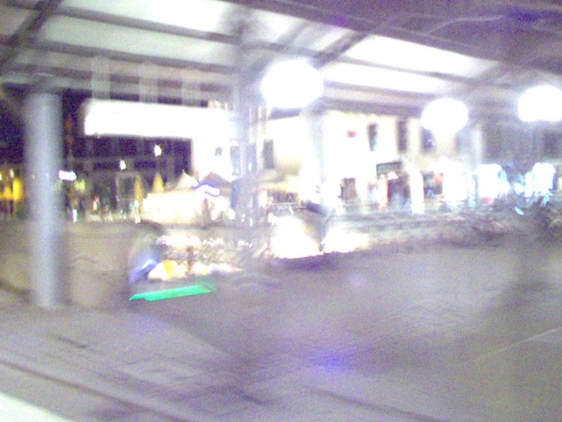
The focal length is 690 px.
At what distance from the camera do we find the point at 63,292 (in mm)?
9507

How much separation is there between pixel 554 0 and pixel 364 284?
6518mm

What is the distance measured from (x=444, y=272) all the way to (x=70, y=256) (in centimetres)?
567

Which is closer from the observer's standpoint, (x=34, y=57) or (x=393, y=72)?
(x=34, y=57)

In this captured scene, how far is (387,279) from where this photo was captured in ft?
34.4

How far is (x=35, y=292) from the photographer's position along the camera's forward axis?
31.5 ft

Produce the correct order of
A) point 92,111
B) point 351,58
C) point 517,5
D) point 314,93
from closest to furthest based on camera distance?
point 517,5
point 92,111
point 351,58
point 314,93

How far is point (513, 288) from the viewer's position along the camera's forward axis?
9.25 metres

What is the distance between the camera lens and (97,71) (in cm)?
1081

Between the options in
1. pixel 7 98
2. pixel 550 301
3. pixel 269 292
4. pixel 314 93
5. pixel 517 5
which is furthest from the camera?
pixel 314 93

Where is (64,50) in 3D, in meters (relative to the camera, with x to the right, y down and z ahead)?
(-3.40, -2.45, 10.95)

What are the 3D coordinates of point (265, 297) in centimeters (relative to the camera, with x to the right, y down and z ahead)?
(-18, 109, 895)

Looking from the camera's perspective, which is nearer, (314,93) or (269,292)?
(269,292)

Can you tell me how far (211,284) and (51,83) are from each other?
351 centimetres

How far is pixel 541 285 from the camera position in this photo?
31.3 ft

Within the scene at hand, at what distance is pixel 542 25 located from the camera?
12.6 feet

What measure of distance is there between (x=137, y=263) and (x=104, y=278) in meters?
0.45

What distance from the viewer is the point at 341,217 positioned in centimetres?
3869

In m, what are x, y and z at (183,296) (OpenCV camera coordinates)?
(-1.29, 1.10, 9.23)

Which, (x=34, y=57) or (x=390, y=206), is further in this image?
(x=390, y=206)

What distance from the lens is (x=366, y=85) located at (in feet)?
49.6

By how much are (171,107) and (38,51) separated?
2.23 meters

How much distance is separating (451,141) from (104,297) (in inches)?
1259
